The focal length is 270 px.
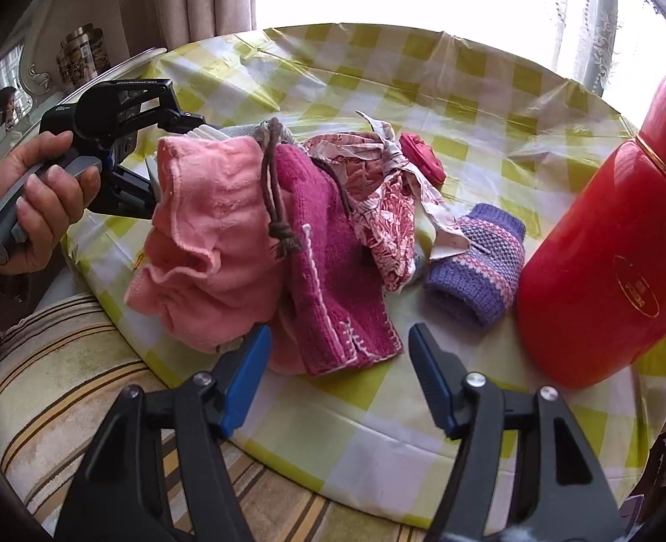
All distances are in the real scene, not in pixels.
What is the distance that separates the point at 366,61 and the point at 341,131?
200 millimetres

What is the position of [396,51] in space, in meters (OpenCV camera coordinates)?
(0.118, -0.413, 0.371)

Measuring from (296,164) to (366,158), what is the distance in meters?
0.092

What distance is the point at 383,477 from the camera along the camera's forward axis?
13.0cm

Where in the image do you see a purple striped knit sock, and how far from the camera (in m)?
[483, 268], 0.178 m

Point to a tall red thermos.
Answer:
(605, 246)

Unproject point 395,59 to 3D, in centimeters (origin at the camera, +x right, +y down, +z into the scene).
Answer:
(11.6, -39.6, 37.9)

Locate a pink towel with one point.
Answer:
[206,229]

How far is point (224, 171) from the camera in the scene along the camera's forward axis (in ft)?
0.331

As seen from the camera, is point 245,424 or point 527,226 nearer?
point 245,424

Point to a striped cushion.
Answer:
(54, 376)

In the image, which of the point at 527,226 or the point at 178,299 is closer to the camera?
the point at 178,299

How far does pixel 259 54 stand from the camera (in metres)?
0.415

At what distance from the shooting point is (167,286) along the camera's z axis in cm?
10.8

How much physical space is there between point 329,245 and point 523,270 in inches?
6.64

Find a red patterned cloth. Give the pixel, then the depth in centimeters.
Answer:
(379, 202), 16.0 centimeters

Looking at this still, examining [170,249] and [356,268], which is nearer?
[170,249]

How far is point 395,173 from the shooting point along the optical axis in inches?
8.15

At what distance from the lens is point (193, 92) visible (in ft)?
1.145

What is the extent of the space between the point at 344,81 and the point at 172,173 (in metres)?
0.473

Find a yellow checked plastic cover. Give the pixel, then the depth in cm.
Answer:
[422,72], 37.0 cm

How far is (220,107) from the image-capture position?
0.380 meters

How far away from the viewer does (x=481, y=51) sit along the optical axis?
1.000 feet
